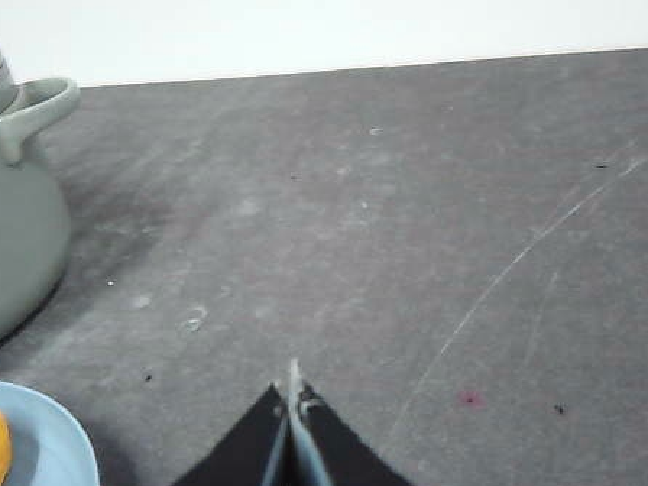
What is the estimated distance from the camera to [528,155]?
506 millimetres

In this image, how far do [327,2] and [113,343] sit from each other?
49.7 cm

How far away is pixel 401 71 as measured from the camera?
730mm

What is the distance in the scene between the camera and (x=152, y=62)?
30.86 inches

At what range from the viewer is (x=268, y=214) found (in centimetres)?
47.1

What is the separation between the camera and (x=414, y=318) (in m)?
0.348

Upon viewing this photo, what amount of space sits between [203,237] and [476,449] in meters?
0.250

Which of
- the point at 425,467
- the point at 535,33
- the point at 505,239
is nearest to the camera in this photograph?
the point at 425,467

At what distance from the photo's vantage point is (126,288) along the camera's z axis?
0.403 m

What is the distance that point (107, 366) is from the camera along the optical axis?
1.112 feet

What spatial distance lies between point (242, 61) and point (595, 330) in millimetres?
560

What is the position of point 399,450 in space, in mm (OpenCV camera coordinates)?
(32, 87, 272)

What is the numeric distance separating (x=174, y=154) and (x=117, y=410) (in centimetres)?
32.9

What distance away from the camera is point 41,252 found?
362 mm

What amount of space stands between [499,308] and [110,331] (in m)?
0.216

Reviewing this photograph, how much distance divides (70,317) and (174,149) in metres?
0.258

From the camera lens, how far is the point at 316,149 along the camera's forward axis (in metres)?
0.566

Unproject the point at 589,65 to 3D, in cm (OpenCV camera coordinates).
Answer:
(26.0, -17.4, 66.9)

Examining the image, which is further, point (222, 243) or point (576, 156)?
point (576, 156)

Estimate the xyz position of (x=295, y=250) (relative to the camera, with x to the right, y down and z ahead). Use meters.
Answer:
(-0.018, 0.005, 0.423)

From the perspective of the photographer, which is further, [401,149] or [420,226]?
[401,149]

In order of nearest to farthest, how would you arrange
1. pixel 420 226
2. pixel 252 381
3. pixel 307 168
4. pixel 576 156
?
pixel 252 381, pixel 420 226, pixel 576 156, pixel 307 168

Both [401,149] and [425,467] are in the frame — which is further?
[401,149]
